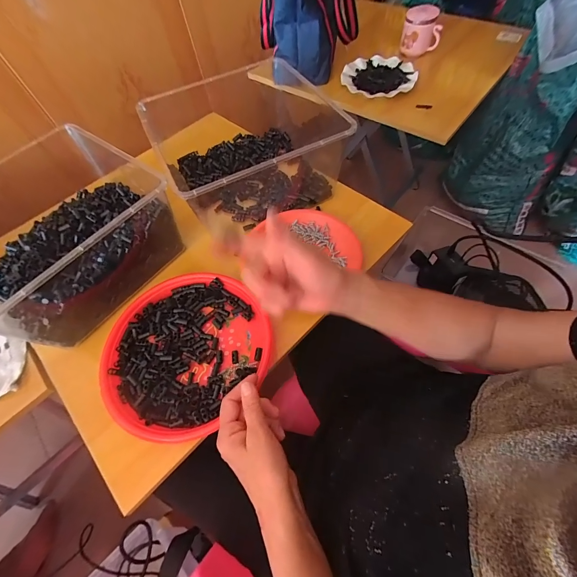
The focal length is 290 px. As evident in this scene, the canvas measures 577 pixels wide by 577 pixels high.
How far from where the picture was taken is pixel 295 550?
25.3 cm

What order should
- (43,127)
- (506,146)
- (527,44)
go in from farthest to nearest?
(506,146)
(43,127)
(527,44)

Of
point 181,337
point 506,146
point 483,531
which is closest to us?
point 483,531

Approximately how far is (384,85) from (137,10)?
0.704m

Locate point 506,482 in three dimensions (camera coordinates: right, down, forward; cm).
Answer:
(15.9, 14.2, 21.2)

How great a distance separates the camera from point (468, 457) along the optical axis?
235 mm

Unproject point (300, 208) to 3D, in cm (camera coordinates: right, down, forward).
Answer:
(2.2, -15.0, 54.3)

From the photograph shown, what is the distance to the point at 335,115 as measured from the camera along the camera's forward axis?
67.0 cm

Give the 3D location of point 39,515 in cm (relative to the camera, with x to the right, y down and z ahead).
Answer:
(-60.4, 55.2, 70.4)

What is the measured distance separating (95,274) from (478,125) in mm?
987

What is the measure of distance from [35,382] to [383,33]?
125.0cm

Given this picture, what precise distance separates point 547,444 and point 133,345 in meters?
0.475

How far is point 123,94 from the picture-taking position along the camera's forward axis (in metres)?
0.771

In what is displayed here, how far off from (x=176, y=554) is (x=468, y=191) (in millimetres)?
1129

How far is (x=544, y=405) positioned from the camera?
0.239 m

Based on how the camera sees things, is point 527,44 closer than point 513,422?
No

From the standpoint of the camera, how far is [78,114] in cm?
74.0

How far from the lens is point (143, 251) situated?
0.460m

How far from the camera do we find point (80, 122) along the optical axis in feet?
2.474

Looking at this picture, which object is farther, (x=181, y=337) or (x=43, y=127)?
(x=43, y=127)

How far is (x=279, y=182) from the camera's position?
587mm

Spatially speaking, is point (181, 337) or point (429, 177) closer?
point (181, 337)

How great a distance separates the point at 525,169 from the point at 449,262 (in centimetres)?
48.6
